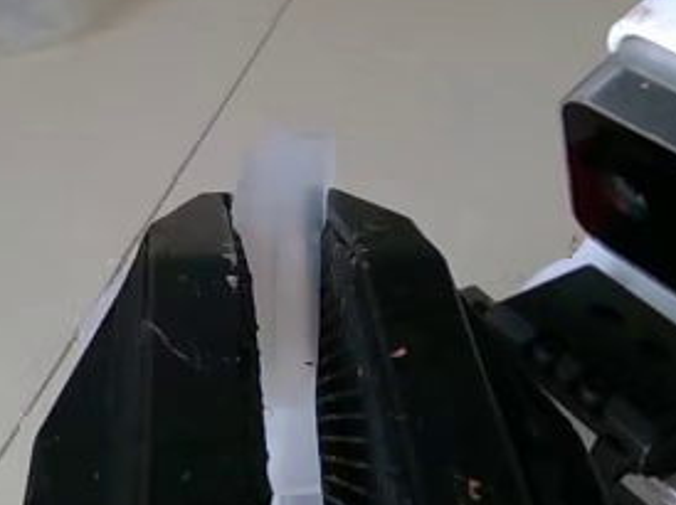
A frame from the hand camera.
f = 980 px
The distance between the lens and point (213, 62) is 54.6 centimeters.
In the comparison between the plunger at (282, 267) and point (583, 134), the closer to the camera is the plunger at (282, 267).
The distance separating the plunger at (282, 267) and point (238, 432) is roughly 3.2 centimeters.
